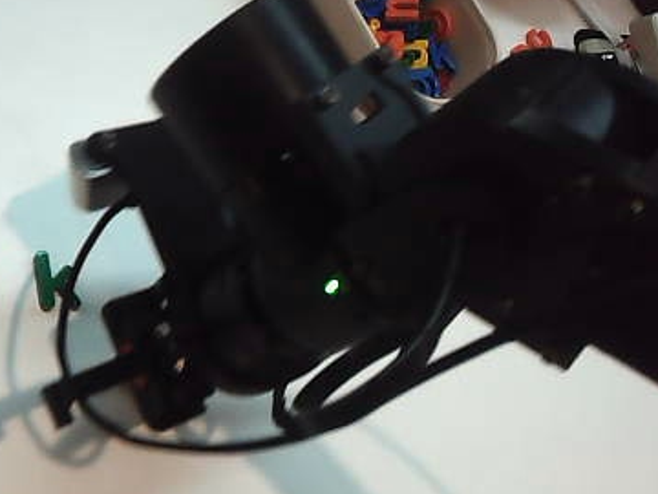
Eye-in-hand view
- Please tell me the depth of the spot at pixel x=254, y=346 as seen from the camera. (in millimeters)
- Roughly 310mm.
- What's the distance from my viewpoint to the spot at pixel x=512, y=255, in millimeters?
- It's 216mm away.
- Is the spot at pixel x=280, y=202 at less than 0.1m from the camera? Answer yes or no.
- No
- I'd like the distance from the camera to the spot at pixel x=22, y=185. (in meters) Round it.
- It's 0.43m away.
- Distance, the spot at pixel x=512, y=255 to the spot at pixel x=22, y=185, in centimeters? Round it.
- Best guess: 30cm.
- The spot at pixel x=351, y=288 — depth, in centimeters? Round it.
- Estimated at 26cm.
